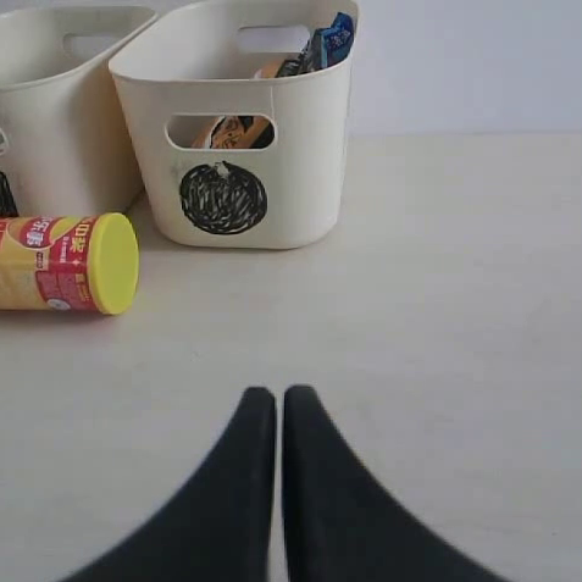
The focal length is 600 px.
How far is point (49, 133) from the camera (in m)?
0.443
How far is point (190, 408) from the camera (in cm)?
35.6
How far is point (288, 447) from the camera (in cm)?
9.6
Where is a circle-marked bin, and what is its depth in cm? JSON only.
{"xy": [286, 182], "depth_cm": 44.3}
